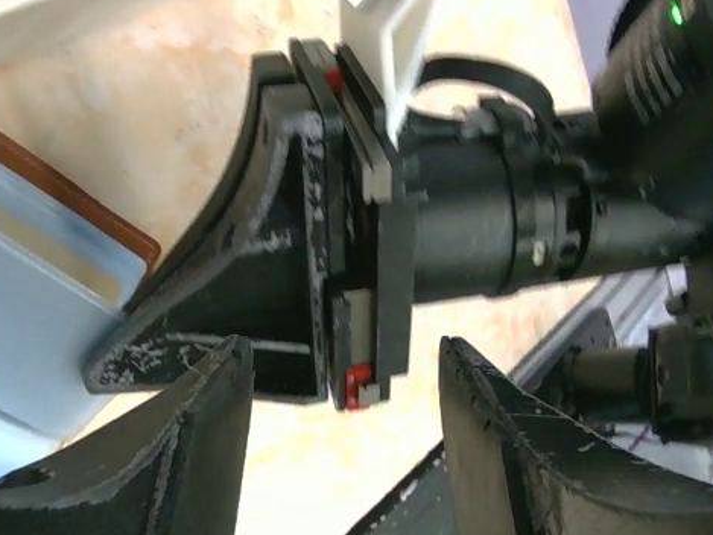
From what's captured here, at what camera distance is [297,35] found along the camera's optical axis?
14.44 inches

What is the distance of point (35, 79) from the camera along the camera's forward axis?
25.2 cm

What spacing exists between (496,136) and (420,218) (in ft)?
0.112

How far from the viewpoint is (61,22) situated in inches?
8.87

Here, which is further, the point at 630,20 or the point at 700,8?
the point at 630,20

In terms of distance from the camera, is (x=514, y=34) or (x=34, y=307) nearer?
(x=34, y=307)

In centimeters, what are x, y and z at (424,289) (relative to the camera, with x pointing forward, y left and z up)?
(19.3, -2.0, -0.6)

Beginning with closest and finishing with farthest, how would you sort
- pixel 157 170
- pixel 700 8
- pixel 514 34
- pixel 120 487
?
pixel 120 487 < pixel 700 8 < pixel 157 170 < pixel 514 34

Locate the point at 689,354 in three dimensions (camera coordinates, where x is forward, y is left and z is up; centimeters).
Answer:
(45.0, -22.7, -6.0)

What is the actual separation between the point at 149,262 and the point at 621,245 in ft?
0.610

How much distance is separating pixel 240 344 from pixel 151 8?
21.9 centimetres

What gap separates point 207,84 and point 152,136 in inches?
1.74

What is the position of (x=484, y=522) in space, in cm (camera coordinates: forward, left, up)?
(10.0, -1.9, -3.9)

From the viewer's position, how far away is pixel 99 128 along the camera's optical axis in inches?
10.63

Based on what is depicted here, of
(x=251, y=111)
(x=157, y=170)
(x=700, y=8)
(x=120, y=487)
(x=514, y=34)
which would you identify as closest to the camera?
(x=120, y=487)

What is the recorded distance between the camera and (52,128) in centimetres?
25.5

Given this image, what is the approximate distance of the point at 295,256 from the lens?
18.2 cm

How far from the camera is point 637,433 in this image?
574 millimetres

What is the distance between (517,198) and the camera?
0.185 m

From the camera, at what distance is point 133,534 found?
6.6cm

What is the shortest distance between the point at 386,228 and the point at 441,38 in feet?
1.195

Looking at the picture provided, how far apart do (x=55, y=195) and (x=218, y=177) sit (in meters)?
0.080

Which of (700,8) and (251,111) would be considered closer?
(700,8)
